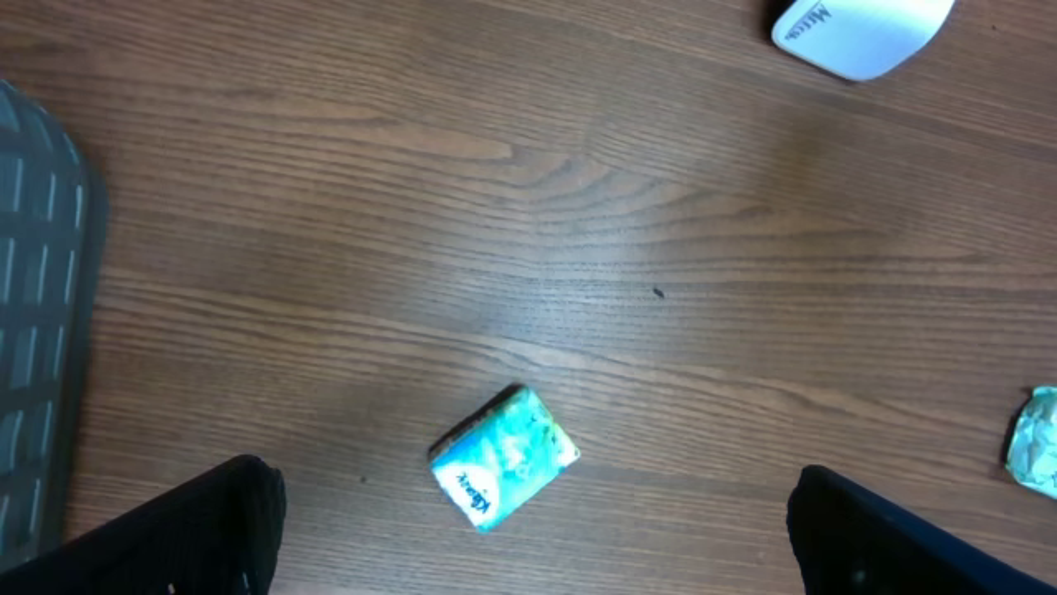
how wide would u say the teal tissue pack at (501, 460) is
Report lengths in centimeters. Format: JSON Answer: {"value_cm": 7.3}
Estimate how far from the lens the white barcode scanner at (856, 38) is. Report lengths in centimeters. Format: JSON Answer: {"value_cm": 34.5}
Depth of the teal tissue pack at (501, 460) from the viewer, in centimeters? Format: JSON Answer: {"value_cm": 30.9}
